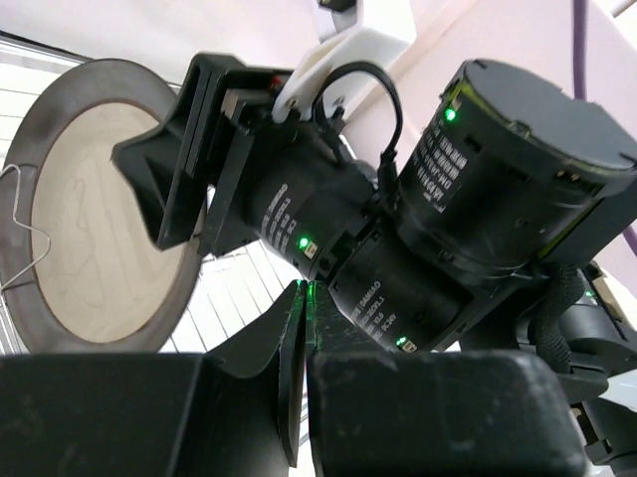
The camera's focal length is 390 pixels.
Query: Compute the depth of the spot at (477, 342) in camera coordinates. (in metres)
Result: 0.172 meters
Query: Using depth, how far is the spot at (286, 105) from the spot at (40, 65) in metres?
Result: 0.496 meters
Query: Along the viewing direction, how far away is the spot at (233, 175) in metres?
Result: 0.166 meters
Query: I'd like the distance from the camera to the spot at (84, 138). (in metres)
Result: 0.285 meters
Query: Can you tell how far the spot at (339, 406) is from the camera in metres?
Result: 0.032 meters
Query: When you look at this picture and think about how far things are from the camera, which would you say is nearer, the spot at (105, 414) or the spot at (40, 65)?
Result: the spot at (105, 414)
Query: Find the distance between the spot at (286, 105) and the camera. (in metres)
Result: 0.156 meters
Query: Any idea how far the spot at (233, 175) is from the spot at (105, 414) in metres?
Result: 0.143 meters
